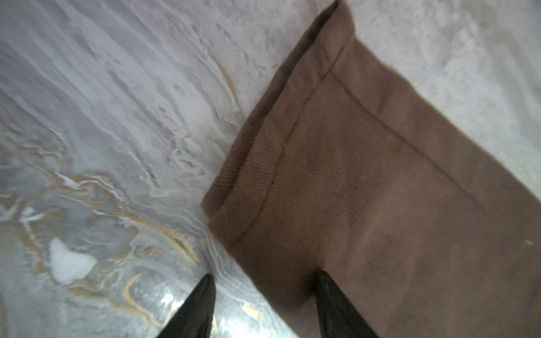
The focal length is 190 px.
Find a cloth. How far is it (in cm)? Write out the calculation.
Position in the image: (354, 188)
Edges: (284, 318), (467, 138)
Apparent size = sqrt((467 - 284)^2 + (318 - 138)^2) = 257 px
Actual size ≈ 14.5 cm
Distance = focal length * actual size / apparent size = 190 * 14.5 / 257 = 10.7 cm
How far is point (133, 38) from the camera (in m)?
0.09
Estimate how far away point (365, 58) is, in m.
0.10
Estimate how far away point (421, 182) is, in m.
0.11
